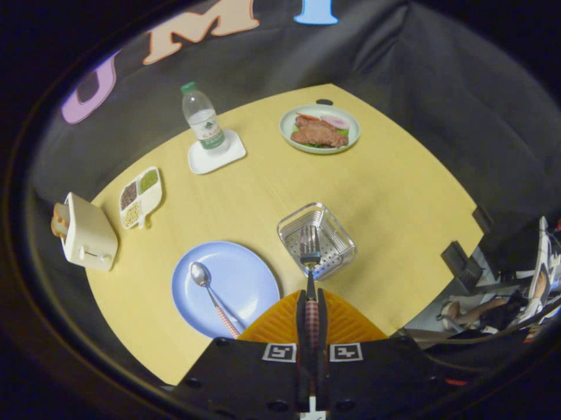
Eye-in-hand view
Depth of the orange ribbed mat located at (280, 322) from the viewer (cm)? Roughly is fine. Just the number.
9
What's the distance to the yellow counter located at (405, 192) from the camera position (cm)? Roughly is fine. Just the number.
35
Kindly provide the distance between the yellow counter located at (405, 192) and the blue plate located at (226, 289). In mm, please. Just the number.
423
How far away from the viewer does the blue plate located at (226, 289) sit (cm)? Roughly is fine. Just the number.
30
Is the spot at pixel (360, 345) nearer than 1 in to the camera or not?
No.
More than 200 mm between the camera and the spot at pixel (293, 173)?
Yes.
